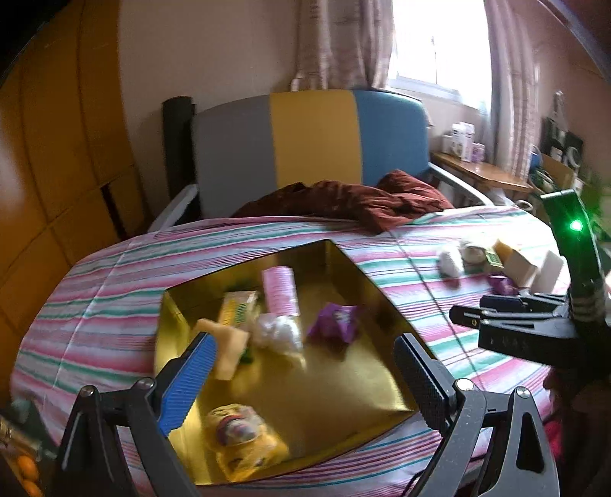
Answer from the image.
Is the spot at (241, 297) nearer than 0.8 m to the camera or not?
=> Yes.
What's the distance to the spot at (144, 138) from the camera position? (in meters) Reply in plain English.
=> It's about 0.994 m away.
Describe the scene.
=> A gold tray holding several small items, including a purple packet and a yellow bag, sits on a striped cloth. Black gripper jaws reach in from the bottom, and another dark device with a green light is on the right. Behind are a grey, yellow and blue backrest, a brown cloth and a bright window with curtains.
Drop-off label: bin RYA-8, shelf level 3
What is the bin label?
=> RYA-8
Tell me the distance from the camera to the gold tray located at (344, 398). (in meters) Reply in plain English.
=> Around 0.226 m.
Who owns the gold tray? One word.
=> Unknown
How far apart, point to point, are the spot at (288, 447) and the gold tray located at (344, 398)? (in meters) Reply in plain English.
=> Looks like 0.082 m.
